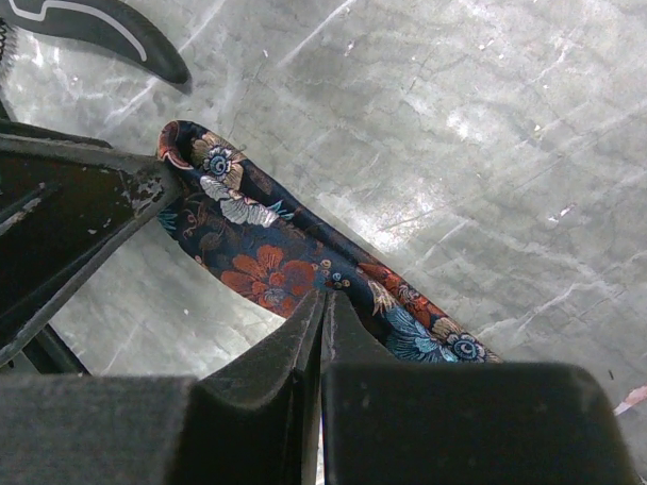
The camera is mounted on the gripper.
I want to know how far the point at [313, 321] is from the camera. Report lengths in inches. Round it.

4 inches

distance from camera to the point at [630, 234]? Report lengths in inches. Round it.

4 inches

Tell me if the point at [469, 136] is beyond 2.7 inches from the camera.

yes

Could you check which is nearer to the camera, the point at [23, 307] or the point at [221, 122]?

the point at [23, 307]

